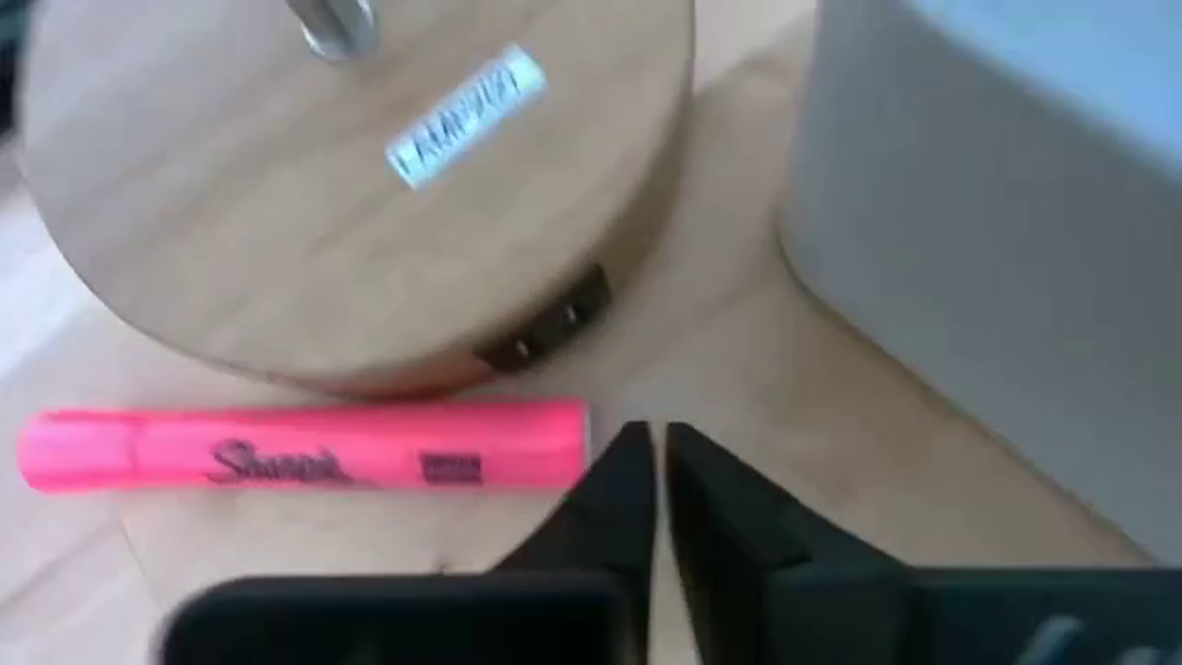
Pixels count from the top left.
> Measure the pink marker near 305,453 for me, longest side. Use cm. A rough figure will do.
12 cm.
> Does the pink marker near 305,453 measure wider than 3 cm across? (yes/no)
no
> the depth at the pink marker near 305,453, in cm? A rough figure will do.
About 12 cm from the camera.
